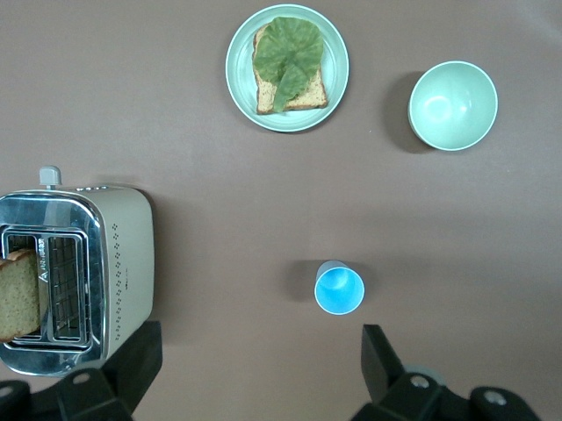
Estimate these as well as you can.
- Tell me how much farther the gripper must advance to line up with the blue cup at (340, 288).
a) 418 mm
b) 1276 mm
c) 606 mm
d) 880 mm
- a
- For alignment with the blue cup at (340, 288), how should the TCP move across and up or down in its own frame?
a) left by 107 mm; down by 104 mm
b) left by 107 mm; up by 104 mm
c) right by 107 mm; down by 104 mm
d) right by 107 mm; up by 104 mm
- c
